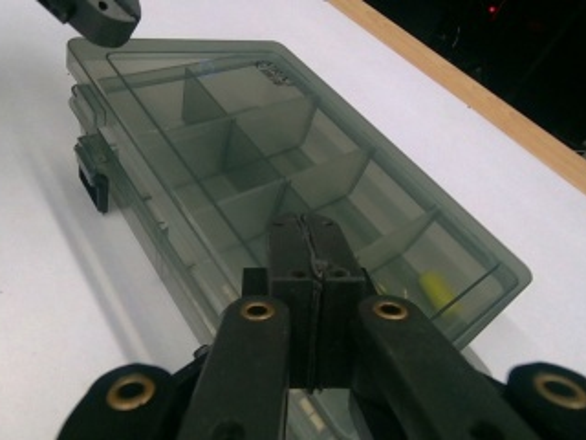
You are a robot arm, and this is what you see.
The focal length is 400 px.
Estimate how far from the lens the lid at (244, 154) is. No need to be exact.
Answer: I'd say 21cm.
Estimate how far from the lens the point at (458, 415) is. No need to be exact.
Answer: I'd say 5cm.
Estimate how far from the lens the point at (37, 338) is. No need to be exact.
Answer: I'd say 15cm.
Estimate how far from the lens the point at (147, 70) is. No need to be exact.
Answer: I'd say 21cm.
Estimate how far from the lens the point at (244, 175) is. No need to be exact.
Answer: I'd say 22cm.
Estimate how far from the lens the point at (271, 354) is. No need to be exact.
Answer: I'd say 6cm.
